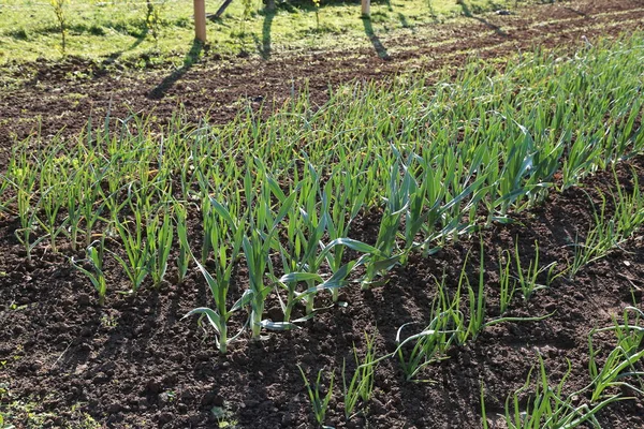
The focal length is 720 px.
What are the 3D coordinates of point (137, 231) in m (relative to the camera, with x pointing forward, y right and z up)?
(2.54, -0.65, -0.06)

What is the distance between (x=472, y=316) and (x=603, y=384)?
0.44 meters

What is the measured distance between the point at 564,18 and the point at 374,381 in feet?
24.4

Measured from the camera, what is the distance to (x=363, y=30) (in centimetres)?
728

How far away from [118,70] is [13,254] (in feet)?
8.91

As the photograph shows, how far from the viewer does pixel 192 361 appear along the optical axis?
2.35 m

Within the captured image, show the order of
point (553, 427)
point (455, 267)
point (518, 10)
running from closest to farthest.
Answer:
point (553, 427)
point (455, 267)
point (518, 10)

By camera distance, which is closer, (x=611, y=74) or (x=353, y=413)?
(x=353, y=413)

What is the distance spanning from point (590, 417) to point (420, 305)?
0.76 meters

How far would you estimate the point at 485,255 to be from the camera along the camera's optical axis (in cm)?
310

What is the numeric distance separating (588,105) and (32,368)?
3.48 meters

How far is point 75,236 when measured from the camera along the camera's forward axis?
2830 mm

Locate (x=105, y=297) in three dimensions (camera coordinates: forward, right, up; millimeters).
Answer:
(2615, -788, -303)

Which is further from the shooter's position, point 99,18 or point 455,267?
point 99,18

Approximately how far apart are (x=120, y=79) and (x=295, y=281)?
3261 mm

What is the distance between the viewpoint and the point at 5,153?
3.70 metres

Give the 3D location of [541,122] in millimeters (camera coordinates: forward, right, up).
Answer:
(3449, 1055, 441)

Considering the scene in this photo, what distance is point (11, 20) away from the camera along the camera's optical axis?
19.1 ft

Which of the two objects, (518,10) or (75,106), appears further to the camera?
(518,10)

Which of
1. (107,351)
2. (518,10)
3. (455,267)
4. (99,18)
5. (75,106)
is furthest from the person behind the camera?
(518,10)

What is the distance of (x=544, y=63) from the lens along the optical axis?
563 cm

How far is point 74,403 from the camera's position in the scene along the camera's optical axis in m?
2.15

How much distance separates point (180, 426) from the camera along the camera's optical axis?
2.10 meters
